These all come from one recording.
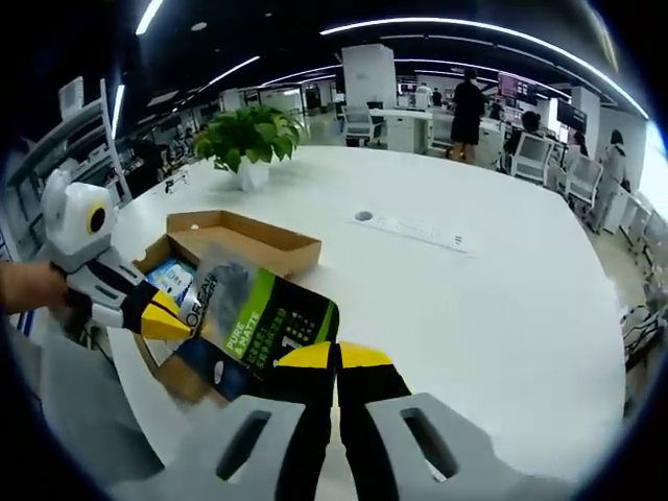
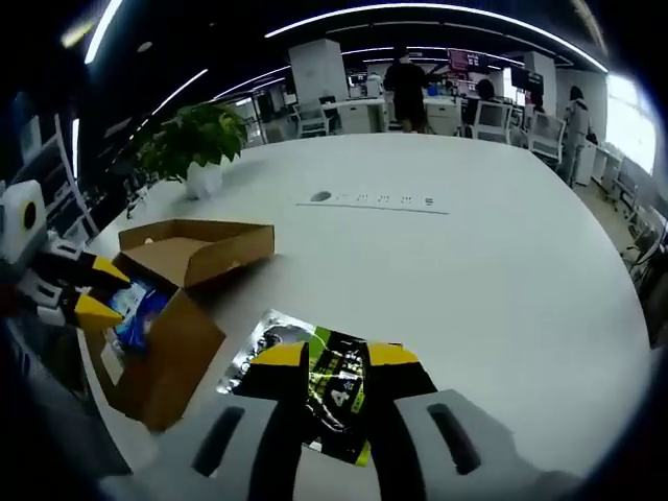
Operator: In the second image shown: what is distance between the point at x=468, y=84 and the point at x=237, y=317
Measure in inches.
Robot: 137.5 inches
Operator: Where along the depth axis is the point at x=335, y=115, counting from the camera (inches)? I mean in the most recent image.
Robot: 112.9 inches
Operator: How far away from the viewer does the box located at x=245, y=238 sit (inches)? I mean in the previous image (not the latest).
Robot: 17.1 inches
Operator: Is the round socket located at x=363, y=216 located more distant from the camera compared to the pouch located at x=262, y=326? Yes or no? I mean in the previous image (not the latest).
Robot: Yes
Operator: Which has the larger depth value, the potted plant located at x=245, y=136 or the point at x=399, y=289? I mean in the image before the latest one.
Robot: The potted plant located at x=245, y=136
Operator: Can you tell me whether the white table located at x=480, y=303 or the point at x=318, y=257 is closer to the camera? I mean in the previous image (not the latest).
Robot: The white table located at x=480, y=303
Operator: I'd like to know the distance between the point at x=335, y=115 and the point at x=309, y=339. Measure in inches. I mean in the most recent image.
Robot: 132.5 inches
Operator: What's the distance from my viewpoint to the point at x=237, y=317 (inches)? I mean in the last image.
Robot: 9.7 inches
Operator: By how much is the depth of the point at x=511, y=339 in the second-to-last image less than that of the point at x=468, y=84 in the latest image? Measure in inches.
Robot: 69.1 inches
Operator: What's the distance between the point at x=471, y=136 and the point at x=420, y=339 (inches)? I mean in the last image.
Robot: 98.4 inches
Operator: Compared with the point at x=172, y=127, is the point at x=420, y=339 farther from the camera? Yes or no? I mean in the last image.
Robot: No
